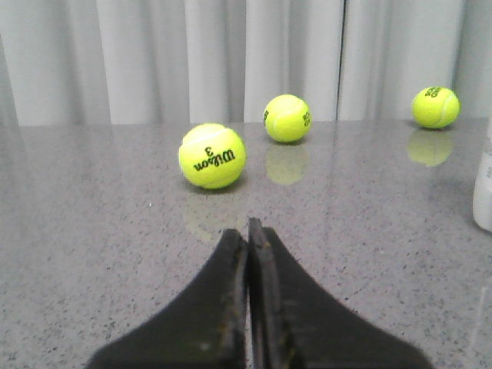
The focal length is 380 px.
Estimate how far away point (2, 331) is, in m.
0.223
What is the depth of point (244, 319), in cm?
8.6
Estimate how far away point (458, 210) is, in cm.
34.6
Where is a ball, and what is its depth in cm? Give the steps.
Position in the image: (211, 156)
Edge pixels: (178, 160), (245, 152)
Apparent span = sqrt((245 - 178)^2 + (160 - 152)^2) = 67 px
Physical span ≈ 7.0 cm
Depth = focal length * physical span / apparent span = 380 * 7.0 / 67 = 39.7 cm
